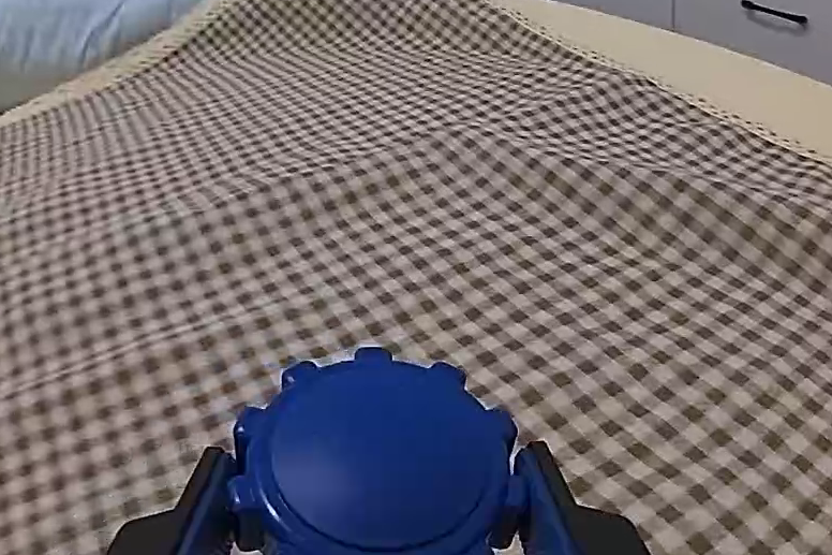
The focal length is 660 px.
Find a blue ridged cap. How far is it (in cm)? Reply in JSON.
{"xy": [367, 486], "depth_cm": 10.3}
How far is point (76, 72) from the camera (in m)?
0.68
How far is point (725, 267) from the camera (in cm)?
26.3
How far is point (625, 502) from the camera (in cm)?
17.9
